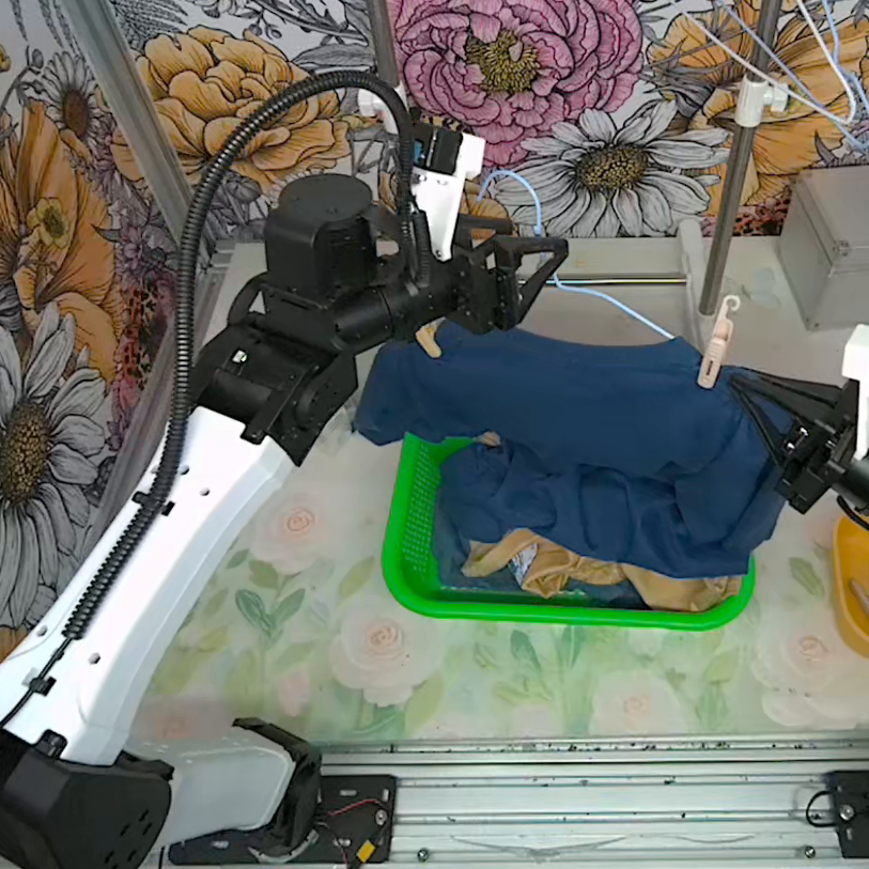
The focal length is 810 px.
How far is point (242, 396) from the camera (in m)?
0.478
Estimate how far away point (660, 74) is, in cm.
105.8
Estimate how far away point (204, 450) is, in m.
0.461
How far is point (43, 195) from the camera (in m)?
0.896
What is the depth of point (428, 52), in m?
1.033
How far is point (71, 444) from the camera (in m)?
0.946
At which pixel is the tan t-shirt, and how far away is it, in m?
(544, 572), 0.804 m
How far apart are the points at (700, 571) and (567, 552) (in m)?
0.132
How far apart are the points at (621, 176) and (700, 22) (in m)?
0.258
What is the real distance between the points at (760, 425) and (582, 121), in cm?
60.9
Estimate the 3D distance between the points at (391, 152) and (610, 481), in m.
0.428
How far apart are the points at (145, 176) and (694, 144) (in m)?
0.764
